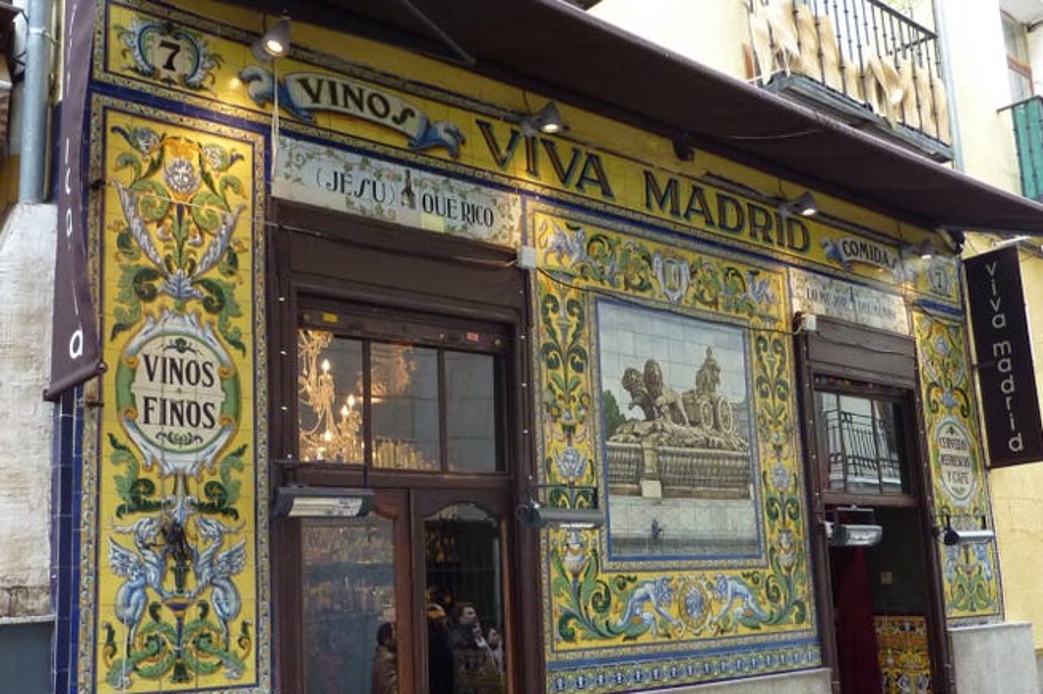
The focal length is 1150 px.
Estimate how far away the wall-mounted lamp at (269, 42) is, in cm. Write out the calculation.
Endpoints: (289, 20), (254, 56)
Real span ~ 24.4 cm
Span in the image = sqrt((289 - 254)**2 + (56 - 20)**2) = 50 px
Distance from the camera = focal length * real span / span in the image = 1150 * 24.4 / 50 = 561.2 cm
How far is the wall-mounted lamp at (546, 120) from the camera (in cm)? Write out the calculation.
Endpoints: (520, 124), (565, 124)
Real span ~ 26.6 cm
Span in the image = 565 - 520 = 45 px
Distance from the camera = focal length * real span / span in the image = 1150 * 26.6 / 45 = 679.8 cm
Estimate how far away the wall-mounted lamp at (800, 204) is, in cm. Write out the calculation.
Endpoints: (777, 204), (817, 204)
Real span ~ 29.5 cm
Span in the image = 817 - 777 = 40 px
Distance from the camera = focal length * real span / span in the image = 1150 * 29.5 / 40 = 848.1 cm
